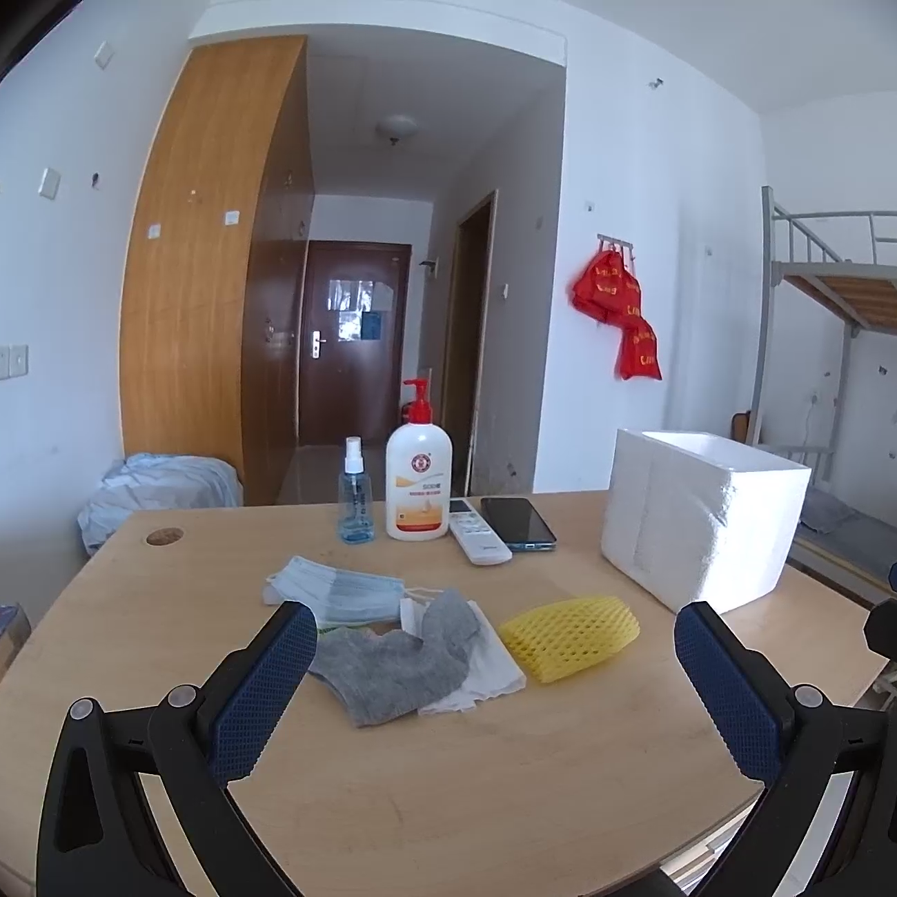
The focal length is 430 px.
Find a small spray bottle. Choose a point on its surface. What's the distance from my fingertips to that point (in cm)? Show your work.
Where the fingertips would meet: at (493, 591), depth ≈ 13.1 cm
Small spray bottle: at (355, 493), depth ≈ 48.7 cm
Forward = object depth − fingertip depth = 48.7 − 13.1 = 35.6 cm
Right of the fingertips ≈ -16.5 cm
Down from the fingertips ≈ -1.9 cm
Distance = √(forward² + right² + down²) = √(35.6² + (-16.5)² + (-1.9)²) = 39.3 cm
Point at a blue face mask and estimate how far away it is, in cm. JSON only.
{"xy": [340, 596], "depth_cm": 31.4}
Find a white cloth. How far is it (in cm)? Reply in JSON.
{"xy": [493, 671], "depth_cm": 30.3}
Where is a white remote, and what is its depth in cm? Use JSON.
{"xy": [478, 540], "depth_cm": 50.0}
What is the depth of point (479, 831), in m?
0.173
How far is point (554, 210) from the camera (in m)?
1.609
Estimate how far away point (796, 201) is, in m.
1.735
